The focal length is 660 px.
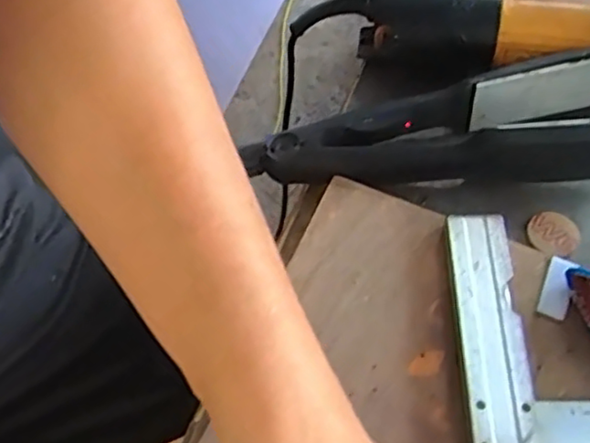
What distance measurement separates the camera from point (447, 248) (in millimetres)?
396

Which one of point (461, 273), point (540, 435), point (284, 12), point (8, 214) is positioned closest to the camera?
point (540, 435)

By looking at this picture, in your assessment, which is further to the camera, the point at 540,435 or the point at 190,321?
the point at 540,435

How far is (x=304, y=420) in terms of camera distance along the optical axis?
21.2 centimetres

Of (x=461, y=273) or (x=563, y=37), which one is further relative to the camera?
(x=563, y=37)

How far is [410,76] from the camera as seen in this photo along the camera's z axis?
1.679 feet

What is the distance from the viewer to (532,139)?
40.9 cm

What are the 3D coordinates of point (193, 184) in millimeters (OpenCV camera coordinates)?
(-36, -13, 234)

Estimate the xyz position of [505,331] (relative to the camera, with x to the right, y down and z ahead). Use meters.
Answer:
(0.116, 0.060, 0.362)

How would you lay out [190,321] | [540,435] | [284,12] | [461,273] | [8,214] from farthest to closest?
[284,12], [8,214], [461,273], [540,435], [190,321]

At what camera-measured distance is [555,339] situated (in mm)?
376

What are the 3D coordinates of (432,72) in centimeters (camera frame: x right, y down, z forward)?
(10.6, -11.5, 50.3)

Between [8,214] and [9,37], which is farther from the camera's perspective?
[8,214]

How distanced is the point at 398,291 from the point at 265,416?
0.649 feet

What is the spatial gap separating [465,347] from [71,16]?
9.96 inches

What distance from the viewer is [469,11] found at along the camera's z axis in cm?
46.1

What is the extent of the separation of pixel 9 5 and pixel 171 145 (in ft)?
0.265

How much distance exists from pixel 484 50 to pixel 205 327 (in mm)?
334

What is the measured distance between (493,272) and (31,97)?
26.4cm

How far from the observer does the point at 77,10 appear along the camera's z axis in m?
0.235

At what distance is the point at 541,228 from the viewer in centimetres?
42.8

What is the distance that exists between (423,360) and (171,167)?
201 millimetres

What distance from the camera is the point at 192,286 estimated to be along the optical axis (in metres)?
0.226
